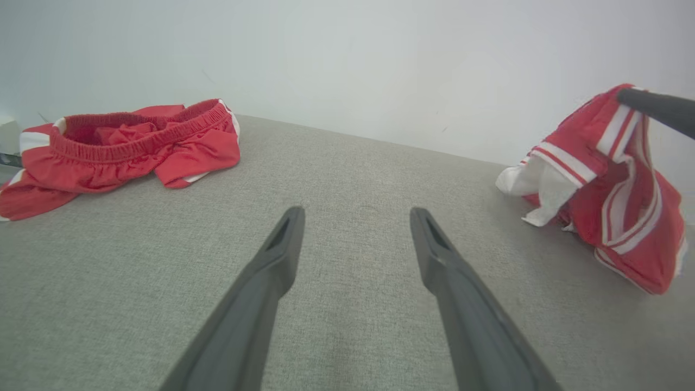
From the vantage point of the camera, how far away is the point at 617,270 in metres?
0.274

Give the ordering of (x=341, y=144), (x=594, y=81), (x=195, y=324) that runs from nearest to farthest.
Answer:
(x=195, y=324) < (x=341, y=144) < (x=594, y=81)

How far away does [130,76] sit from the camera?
61.1 centimetres

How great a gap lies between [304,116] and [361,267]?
20.55 inches

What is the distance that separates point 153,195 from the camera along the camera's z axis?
0.846 feet

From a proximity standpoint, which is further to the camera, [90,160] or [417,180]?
[417,180]

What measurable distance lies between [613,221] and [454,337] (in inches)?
12.02

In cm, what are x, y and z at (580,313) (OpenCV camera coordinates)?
(21.0, 9.6, 23.0)

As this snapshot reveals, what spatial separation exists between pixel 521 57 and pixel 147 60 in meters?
0.851

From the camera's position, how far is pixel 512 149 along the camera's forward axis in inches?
26.76

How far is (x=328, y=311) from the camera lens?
0.197 meters

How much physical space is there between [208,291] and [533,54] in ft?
2.456

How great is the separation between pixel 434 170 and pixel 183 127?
32.9 cm

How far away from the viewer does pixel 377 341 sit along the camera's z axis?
188 millimetres

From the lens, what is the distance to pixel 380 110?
0.640 meters

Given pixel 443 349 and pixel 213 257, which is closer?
pixel 443 349

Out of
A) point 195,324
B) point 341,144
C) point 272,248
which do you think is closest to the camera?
point 272,248

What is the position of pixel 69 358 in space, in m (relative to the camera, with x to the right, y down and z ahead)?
(-0.174, 0.094, 0.153)

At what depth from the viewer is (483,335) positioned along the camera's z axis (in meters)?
0.061

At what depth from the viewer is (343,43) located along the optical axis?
56.7cm

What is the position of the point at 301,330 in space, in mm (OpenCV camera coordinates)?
(-33, 87, 185)

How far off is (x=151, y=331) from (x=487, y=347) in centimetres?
20.3

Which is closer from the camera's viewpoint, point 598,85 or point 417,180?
point 417,180
